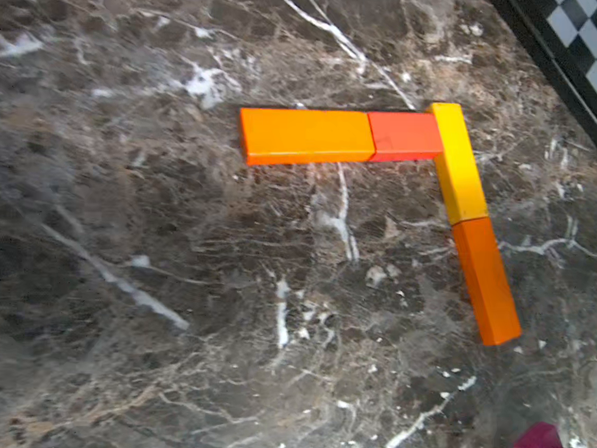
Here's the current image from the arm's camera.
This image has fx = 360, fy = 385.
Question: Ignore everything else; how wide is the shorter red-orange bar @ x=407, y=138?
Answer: 3.4 cm, roughly.

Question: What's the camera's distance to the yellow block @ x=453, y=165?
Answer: It's 27.9 cm away.

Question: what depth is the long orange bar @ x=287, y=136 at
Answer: It's 22.7 cm away.

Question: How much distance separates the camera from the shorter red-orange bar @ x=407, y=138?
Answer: The depth is 26.5 cm.

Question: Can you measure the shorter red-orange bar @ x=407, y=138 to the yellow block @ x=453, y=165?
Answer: It comes to 4.3 cm.

